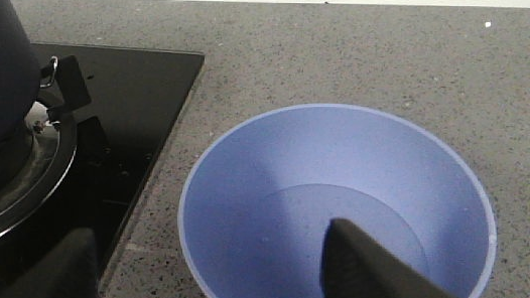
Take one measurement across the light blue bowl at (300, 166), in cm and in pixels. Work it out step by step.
Physical size ≈ 14.3 cm
Edge pixels: (204, 292), (461, 160)
Size in the image = √((461 − 204)² + (292 − 160)²) = 289 px
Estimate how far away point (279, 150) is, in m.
0.305
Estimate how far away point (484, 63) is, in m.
0.412
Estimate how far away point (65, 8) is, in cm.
57.4
